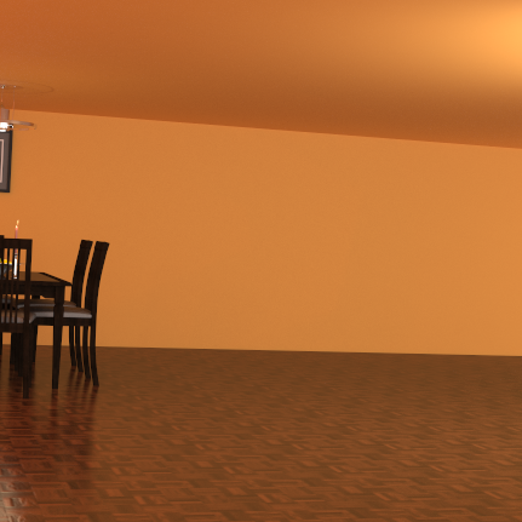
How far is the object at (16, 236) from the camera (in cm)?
596.7
